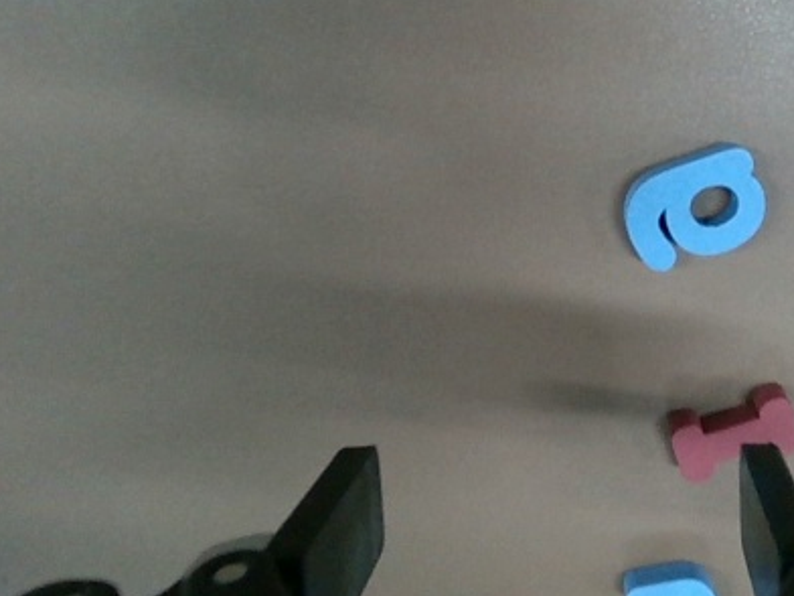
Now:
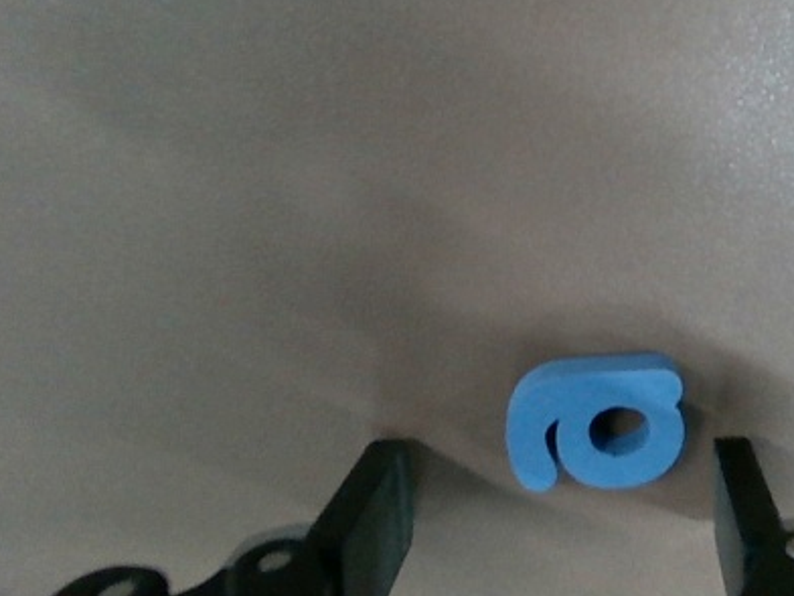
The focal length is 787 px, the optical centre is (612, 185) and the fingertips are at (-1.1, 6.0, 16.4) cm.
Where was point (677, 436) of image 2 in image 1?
[760, 198]
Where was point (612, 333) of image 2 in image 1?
[688, 136]
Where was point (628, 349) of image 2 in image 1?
[704, 144]
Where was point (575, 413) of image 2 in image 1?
[676, 200]
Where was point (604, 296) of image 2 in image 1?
[674, 110]
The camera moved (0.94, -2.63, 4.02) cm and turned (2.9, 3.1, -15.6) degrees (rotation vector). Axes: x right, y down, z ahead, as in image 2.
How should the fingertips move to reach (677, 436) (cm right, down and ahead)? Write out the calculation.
In image 1: (760, 198)
Lens distortion: small
Without the rotation = (760, 198) rotated by (-2.9, -3.1, 15.6) degrees = (703, 271)
Parallax in y = 271 - 436 = -165 px
Pixels from centre = 271 - 185 = 86 px
Depth = (focal length * move down - pixels from centre * move ahead) / parallax = (787 * (-2.63) - 86 * 4.02) / (-165) = (-2069.81 - 345.72) / (-165) = -2415.53 / (-165) = 14.6 cm
Right of the camera = (x - centre x) * depth / focal length = (677 - 612) * 14.6 / 787 = 1.2 cm
Down from the camera = (y - centre y) * depth / focal length = (436 - 185) * 14.6 / 787 = 4.7 cm
From the fingertips = (right, down, depth) - fingertips = (1.2, 4.7, 14.6) - (-1.1, 6.0, 16.4) = (2.3, -1.3, -1.8) cm
Would the fingertips close on that exact spot? maybe
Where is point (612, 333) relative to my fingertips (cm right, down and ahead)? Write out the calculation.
In image 1: (688, 136)
Lens distortion: small
Without the rotation = (688, 136) rotated by (-2.9, -3.1, 15.6) degrees = (651, 192)
Parallax in y = 192 - 333 = -141 px
Pixels from centre = 192 - 185 = 7 px
Depth = (focal length * move down - pixels from centre * move ahead) / parallax = (787 * (-2.63) - 7 * 4.02) / (-141) = (-2069.81 - 28.14) / (-141) = -2097.95 / (-141) = 14.9 cm
Right of the camera = (x - centre x) * depth / focal length = (612 - 612) * 14.9 / 787 = 0.0 cm
Down from the camera = (y - centre y) * depth / focal length = (333 - 185) * 14.9 / 787 = 2.8 cm
From the fingertips = (right, down, depth) - fingertips = (0.0, 2.8, 14.9) - (-1.1, 6.0, 16.4) = (1.1, -3.2, -1.5) cm
Would the fingertips close on that exact spot? no
